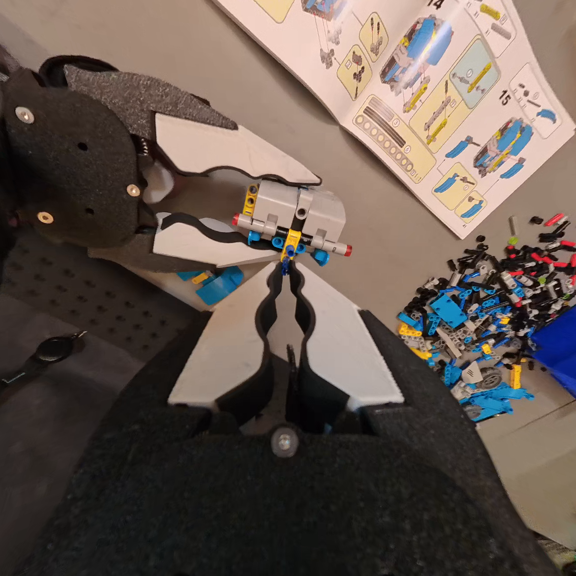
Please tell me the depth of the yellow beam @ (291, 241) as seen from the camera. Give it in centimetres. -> About 15.5 centimetres
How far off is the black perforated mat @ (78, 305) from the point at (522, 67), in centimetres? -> About 48.3 centimetres
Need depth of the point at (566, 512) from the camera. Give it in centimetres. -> About 64.6 centimetres
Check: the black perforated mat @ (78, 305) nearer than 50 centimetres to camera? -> Yes
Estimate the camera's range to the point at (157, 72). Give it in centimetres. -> About 19.9 centimetres
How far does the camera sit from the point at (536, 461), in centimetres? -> About 51.4 centimetres
